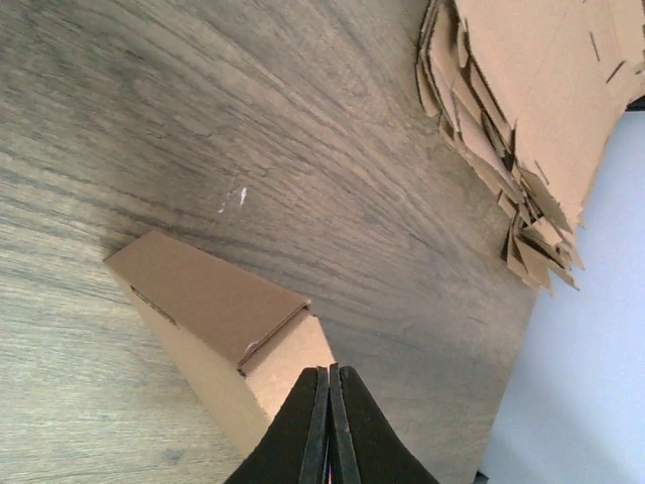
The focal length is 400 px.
(1) How far from the camera would you say the point at x=552, y=97 is?
Solution: 0.457 metres, roughly.
(2) How far from the camera would you say the point at x=9, y=192 is?
Solution: 0.170 metres, roughly.
(3) How far from the camera would you say the point at x=52, y=296 is?
Solution: 0.190 metres, roughly.
(4) How far from the camera would you say the point at x=597, y=223 is?
Solution: 0.698 metres, roughly.
(5) How far from the camera would you say the point at x=204, y=409 is?
Solution: 0.262 metres, roughly.
(6) How far from the camera would you say the point at x=568, y=386 is?
Solution: 0.653 metres, roughly.
(7) The point at x=442, y=270 — depth?
Solution: 0.440 metres or so.
(8) Judging from the image, how far is the point at x=204, y=409 from the point at x=52, y=296?
Solution: Best guess: 0.123 metres.
